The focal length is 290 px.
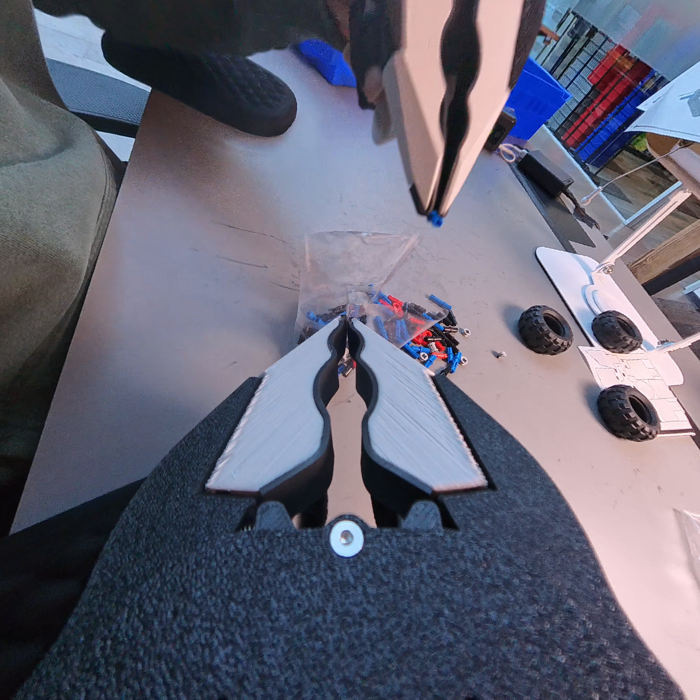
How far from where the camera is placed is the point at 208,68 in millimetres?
306

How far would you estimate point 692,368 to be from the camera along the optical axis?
434mm

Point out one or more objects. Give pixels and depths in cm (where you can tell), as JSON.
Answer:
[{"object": "blue pin", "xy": [435, 218], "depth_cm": 15.2}, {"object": "printed sheet", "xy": [636, 378]}, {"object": "open clear bag", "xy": [352, 261]}]

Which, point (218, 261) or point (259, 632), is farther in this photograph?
point (218, 261)

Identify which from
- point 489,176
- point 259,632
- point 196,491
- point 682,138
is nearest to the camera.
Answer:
point 259,632

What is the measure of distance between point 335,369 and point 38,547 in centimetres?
12.7

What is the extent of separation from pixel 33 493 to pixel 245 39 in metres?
0.341

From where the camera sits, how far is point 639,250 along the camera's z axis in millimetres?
2982

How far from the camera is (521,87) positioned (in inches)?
23.22

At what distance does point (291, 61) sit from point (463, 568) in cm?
62.3

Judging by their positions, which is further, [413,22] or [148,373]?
[148,373]

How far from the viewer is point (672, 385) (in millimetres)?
379

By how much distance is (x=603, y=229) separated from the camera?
2896mm

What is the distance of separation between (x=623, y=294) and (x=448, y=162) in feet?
1.626

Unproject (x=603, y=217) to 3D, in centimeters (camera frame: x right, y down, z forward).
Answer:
(268.0, -140.1, 310.4)

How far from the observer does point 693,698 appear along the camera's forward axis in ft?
0.622

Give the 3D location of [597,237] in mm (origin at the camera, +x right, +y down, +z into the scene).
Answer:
(479, -218, 567)

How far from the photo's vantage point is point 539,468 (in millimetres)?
68
